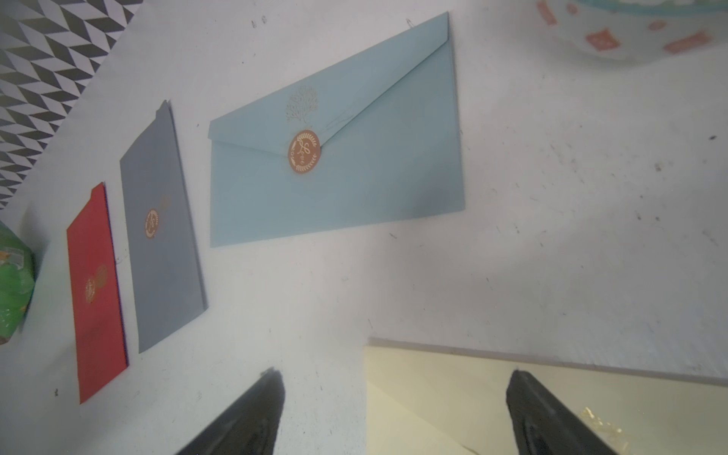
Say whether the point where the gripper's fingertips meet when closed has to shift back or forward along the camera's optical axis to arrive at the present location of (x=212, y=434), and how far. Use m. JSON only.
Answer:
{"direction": "back", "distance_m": 0.034}

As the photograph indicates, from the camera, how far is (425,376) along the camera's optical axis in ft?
0.445

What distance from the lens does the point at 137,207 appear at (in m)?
0.282

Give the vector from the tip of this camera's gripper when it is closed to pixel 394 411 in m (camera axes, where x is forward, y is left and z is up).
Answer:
(0.046, -0.007, -0.040)

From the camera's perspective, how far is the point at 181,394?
0.221m

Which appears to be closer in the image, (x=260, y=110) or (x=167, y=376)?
(x=260, y=110)

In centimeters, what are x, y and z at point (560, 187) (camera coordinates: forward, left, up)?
(11.8, -8.3, 2.2)

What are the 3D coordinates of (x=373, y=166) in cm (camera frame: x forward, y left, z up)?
(15.8, 0.4, 4.1)

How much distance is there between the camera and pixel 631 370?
10.2 centimetres

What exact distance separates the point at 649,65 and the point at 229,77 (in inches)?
11.40

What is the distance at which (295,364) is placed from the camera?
0.564ft

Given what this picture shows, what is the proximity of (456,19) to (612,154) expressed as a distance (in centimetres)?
10.5

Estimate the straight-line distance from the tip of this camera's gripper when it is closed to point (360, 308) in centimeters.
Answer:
6.2

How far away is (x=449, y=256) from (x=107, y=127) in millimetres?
471

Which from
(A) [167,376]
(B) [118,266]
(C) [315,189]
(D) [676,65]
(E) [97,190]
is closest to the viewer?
(D) [676,65]

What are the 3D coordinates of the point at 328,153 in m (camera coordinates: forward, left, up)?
(0.173, 0.035, 0.053)

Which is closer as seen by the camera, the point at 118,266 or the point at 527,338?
the point at 527,338

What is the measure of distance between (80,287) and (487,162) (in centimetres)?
48.7

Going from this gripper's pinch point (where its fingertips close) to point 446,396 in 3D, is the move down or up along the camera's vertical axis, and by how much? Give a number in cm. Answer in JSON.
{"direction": "down", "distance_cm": 2.6}

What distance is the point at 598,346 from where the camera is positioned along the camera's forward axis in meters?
0.107

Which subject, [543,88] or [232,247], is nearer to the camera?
[543,88]

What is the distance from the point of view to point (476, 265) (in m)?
0.130

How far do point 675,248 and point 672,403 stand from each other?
56 mm

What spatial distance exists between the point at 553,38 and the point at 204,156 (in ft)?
0.901

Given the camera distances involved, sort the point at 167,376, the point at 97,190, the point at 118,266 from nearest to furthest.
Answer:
the point at 167,376 < the point at 118,266 < the point at 97,190

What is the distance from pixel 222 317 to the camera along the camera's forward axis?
207mm

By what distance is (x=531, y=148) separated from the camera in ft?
0.406
